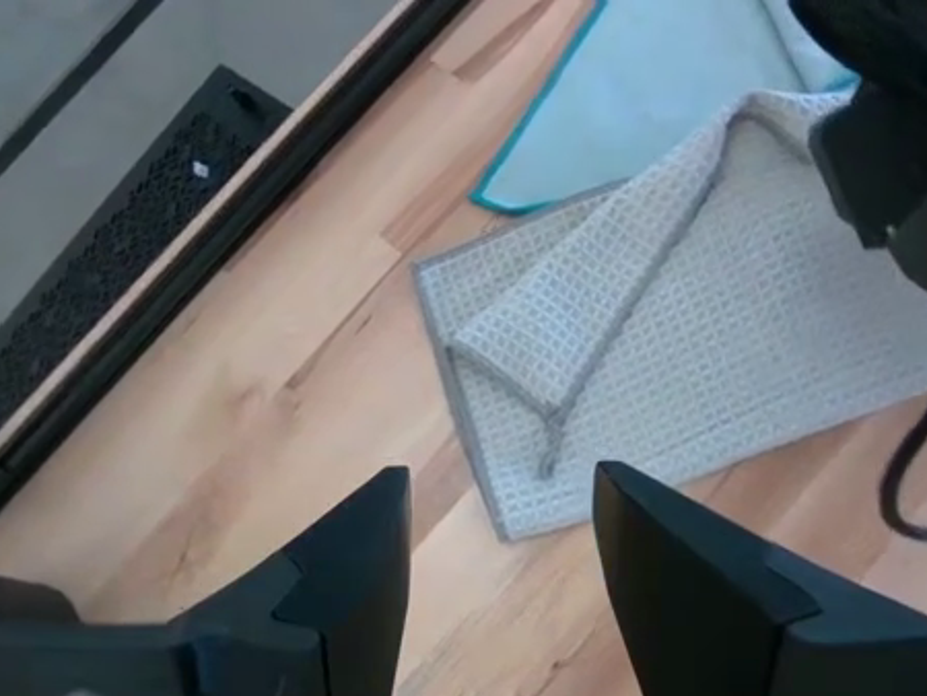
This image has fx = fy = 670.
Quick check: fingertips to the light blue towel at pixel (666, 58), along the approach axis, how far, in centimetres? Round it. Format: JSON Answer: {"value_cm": 37}
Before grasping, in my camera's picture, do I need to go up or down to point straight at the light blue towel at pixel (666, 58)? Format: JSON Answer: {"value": "up"}
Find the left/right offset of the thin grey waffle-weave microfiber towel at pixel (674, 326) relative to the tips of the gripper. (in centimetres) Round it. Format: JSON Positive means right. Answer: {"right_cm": 12}
